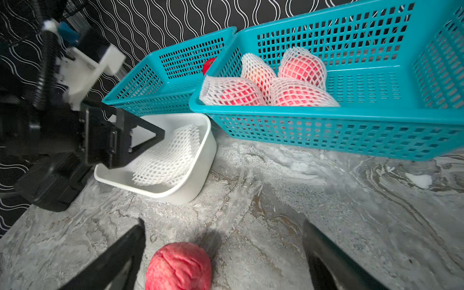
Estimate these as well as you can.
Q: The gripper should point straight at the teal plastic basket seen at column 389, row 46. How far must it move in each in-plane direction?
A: right 0.293 m; up 0.100 m
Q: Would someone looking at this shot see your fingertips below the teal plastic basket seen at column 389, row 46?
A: yes
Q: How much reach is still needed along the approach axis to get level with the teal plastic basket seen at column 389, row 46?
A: 0.272 m
